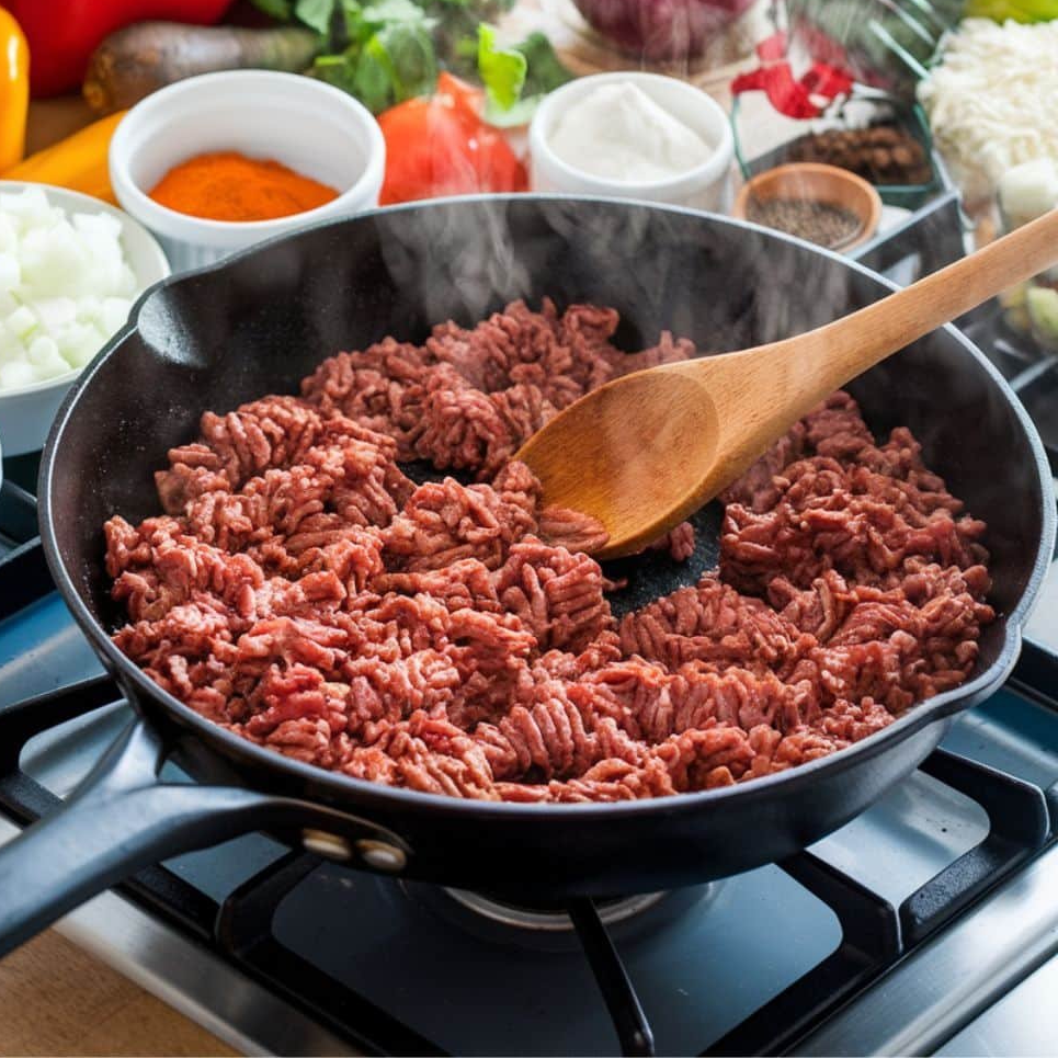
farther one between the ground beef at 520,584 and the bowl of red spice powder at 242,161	The bowl of red spice powder
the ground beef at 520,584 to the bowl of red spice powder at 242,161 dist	11 inches
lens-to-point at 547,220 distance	33 inches
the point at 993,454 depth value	30 inches
